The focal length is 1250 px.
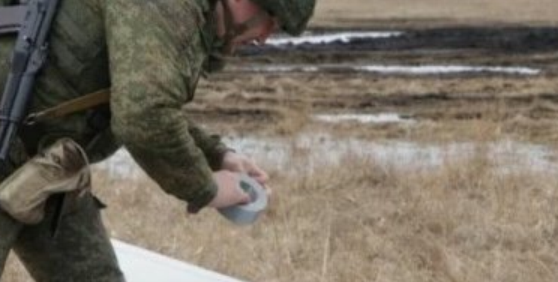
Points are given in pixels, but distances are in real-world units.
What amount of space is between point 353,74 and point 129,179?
1591 centimetres

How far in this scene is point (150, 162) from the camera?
189 inches

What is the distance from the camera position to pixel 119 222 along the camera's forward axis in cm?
1038

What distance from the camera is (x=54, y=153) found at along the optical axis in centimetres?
492

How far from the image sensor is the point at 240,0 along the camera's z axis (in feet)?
16.7

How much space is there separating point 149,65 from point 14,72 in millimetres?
621

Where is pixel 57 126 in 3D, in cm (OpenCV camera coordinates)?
(-89, -6, 507)

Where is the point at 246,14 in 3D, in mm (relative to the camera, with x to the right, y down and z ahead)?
(-131, -515, 5133)

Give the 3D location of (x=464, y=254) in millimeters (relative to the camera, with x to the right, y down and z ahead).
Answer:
(1426, 871, 9588)

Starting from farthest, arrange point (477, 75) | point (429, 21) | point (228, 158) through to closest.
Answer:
point (429, 21) → point (477, 75) → point (228, 158)

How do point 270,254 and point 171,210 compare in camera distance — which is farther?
point 171,210

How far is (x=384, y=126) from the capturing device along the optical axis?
19.0 metres

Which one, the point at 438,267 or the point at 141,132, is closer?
the point at 141,132

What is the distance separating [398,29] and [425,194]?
4110cm

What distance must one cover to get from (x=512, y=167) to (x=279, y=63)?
18.7 meters

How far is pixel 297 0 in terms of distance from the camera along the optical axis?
16.6 ft

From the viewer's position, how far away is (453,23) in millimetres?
58195

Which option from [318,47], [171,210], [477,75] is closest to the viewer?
[171,210]

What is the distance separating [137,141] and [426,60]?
29291 mm

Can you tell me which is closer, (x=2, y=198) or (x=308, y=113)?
(x=2, y=198)

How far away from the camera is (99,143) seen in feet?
17.5

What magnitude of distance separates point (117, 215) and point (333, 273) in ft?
8.66

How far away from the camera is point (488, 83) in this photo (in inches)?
1011
